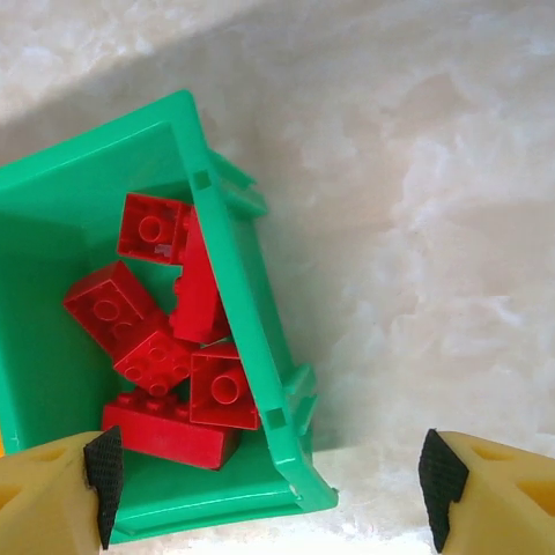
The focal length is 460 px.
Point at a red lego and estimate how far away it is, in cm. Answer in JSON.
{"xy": [157, 428], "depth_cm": 21.7}
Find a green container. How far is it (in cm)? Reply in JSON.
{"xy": [37, 222], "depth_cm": 22.7}
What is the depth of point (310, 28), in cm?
23.2
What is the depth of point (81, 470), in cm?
7.7
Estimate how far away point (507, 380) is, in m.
0.21
